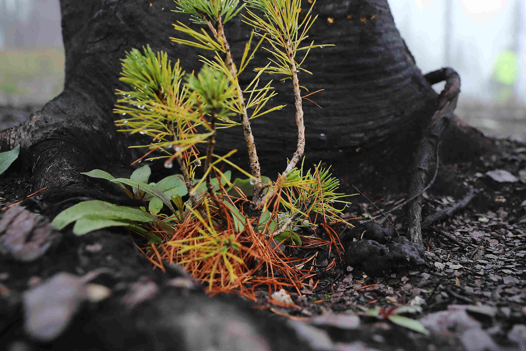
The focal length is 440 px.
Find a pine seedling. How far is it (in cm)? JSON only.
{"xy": [282, 35], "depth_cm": 37.2}
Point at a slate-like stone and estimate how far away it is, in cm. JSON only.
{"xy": [22, 234], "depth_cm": 28.1}
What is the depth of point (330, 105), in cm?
47.7
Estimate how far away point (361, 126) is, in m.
0.486
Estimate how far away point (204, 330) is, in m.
0.202
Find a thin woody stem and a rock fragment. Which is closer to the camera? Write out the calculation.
Thin woody stem: pixel (244, 116), depth ≈ 33.0 cm
Rock fragment: pixel (338, 347), depth ≈ 24.5 cm
Depths: 24.5 < 33.0
Answer: rock fragment
